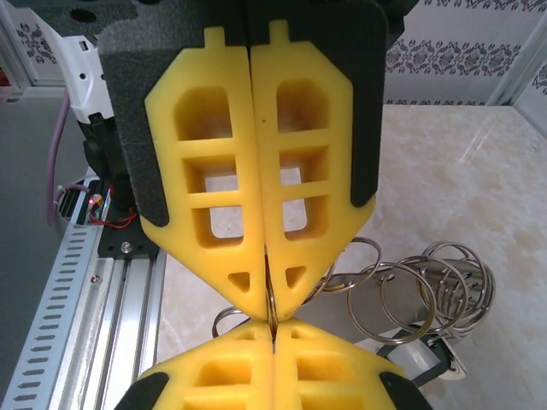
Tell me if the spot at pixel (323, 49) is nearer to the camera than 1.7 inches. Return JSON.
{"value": false}
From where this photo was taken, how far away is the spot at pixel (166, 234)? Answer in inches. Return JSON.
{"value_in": 2.8}
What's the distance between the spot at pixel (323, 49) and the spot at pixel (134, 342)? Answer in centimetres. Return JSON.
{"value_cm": 36.4}
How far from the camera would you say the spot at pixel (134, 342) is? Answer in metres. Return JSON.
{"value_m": 0.345}
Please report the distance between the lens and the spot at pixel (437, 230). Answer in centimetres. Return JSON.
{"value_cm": 48.0}
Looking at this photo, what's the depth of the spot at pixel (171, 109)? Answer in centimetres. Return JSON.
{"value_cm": 6.2}
